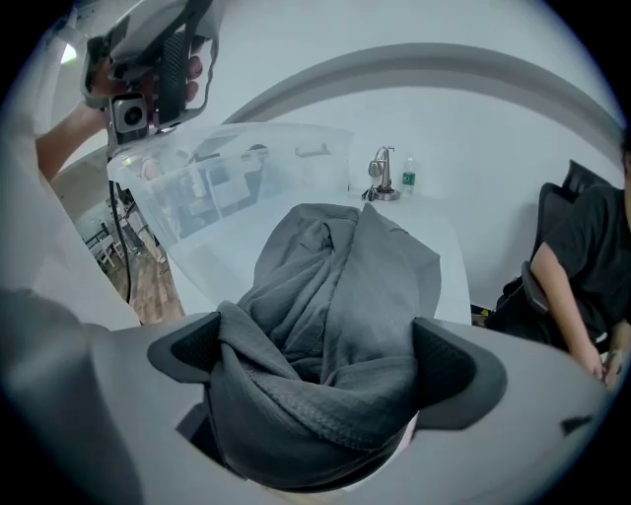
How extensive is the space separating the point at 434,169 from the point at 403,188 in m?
0.192

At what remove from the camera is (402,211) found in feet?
1.763

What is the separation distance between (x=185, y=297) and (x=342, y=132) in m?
0.624

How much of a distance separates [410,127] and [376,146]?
0.209 metres

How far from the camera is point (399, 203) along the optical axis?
0.612m

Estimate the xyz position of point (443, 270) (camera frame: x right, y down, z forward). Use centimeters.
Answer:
(28.7, 4.9, 25.9)

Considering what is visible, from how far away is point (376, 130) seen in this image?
0.643 m

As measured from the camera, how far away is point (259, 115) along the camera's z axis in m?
0.996

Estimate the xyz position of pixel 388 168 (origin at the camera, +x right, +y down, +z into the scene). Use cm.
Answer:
(37.6, -38.6, 62.0)

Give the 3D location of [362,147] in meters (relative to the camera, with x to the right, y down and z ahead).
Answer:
(0.296, -0.581, 0.739)

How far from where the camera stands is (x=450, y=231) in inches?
14.91

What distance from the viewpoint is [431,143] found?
1.696 ft

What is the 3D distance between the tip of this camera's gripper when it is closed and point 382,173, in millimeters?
619

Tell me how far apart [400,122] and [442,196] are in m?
0.436

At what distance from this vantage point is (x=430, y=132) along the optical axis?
492mm

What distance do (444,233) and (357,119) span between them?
748mm

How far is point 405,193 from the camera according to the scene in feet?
2.251

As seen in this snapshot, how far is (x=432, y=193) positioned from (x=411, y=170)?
16.9 centimetres

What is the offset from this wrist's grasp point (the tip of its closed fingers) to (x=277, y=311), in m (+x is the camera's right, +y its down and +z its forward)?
(-0.017, -0.007, -0.004)

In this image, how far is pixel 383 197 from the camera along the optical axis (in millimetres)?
666

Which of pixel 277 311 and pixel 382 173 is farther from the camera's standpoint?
pixel 382 173
